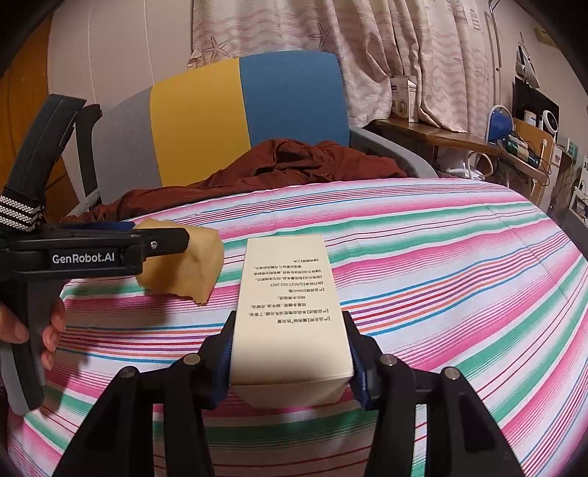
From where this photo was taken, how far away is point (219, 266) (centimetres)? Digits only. 19.4
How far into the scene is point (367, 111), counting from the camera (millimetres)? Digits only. 830
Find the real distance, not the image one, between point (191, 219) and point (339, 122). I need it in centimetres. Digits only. 70.8
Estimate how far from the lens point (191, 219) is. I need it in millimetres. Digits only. 289
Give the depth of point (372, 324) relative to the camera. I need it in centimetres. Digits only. 14.6
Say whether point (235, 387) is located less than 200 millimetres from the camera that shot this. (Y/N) Y
